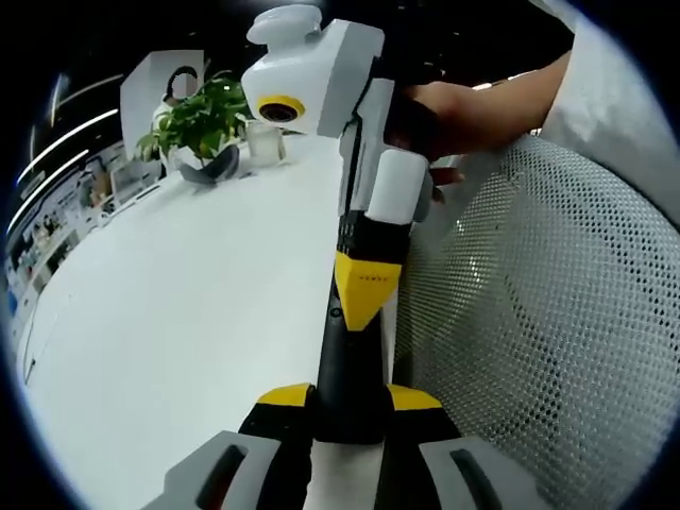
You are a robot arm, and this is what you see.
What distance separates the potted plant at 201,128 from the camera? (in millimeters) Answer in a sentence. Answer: The potted plant at 201,128 has a depth from the camera of 398mm.
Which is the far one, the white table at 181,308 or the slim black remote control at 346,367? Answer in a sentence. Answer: Of the white table at 181,308 and the slim black remote control at 346,367, the one sitting further away is the white table.
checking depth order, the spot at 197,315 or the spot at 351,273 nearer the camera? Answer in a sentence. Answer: Comparing the spot at 197,315 with the spot at 351,273, the nearer to the camera is the spot at 351,273.
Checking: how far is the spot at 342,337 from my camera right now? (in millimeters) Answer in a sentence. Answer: In camera coordinates, the spot at 342,337 has a depth of 122mm.
